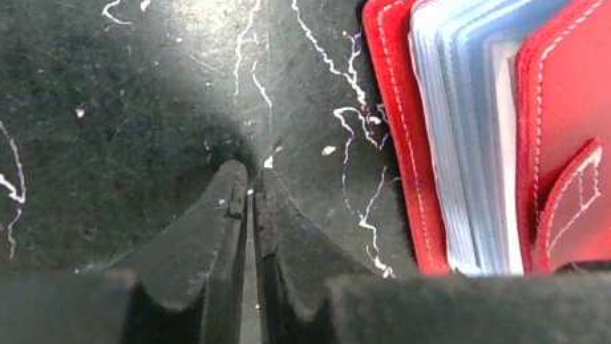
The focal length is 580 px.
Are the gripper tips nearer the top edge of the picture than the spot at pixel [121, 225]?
yes
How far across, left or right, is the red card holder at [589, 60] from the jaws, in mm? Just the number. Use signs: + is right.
74
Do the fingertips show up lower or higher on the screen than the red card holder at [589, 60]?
lower
